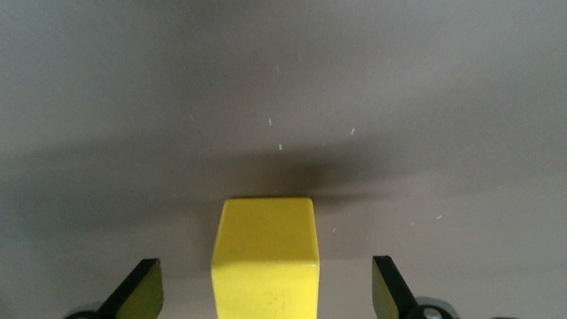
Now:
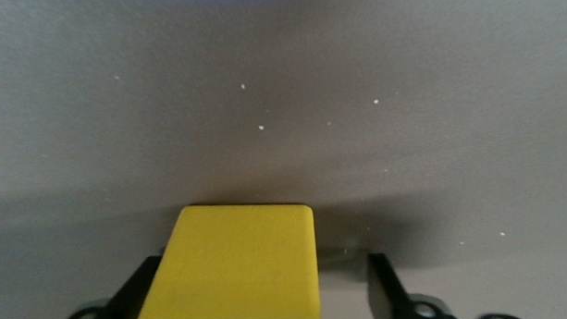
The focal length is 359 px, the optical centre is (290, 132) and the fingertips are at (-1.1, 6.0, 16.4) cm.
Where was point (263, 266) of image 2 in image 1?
[283, 234]
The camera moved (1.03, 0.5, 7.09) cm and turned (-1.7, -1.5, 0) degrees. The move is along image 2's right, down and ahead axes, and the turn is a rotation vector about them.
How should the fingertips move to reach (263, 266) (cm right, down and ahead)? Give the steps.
Same point in image 1: (283, 234)
Lens distortion: small
Corrected for the turn = (283, 234) rotated by (1.7, 1.5, 0) degrees = (292, 223)
Disparity in y = 223 - 266 = -43 px
Pixels from centre = 223 - 132 = 91 px
Depth = (focal length × move down - pixels from centre × move ahead) / disparity = (359 × 0.5 - 91 × 7.09) / (-43) = (179.5 - 645.19) / (-43) = -465.69 / (-43) = 10.8 cm
Right of the camera = (x - centre x) × depth / focal length = (263 - 290) × 10.8 / 359 = -0.8 cm
Down from the camera = (y - centre y) × depth / focal length = (266 - 132) × 10.8 / 359 = 4.0 cm
From the fingertips = (right, down, depth) - fingertips = (-0.8, 4.0, 10.8) - (-1.1, 6.0, 16.4) = (0.3, -2.0, -5.6) cm
If I closed now, would that point be between the fingertips? no
